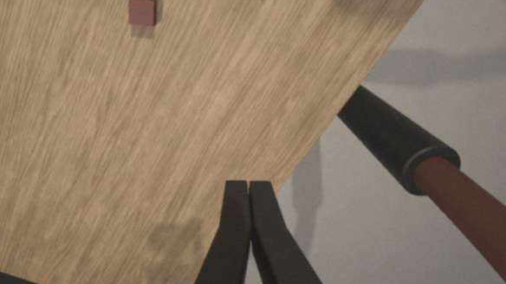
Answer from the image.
In the wrist camera image, what side-to-side and up-down translation aligns the tool tip with the block @ 142,11 in cm? Digits only. Use signs: + is left and up.
10.4, 4.2
Distance from the jaw tips to the block @ 142,11 along the approach axis in cm? Digits only.
29.3
Find: distance between gripper tips and the surface at 97,115. Measure in cm. Digits only.
37.9
Operator check: the surface at 255,0 left or right of TCP?
right
Gripper-to-surface at 227,44 alignment offset, please. Measure in cm. Digits only. Positive means left and up.
0.8, 0.1
remaining fingertip advance to the surface at 227,44 in cm? Digits only.
32.4
